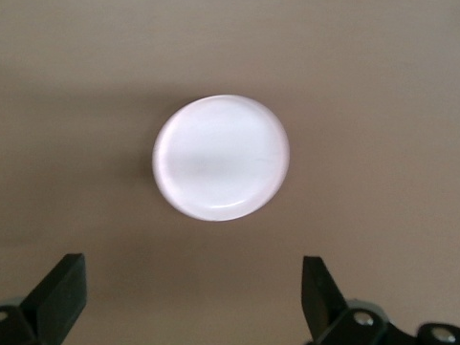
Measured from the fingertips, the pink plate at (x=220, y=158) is 37.2 cm away.
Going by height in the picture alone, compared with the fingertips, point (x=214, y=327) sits lower.
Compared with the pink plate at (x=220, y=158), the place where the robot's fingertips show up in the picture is lower.
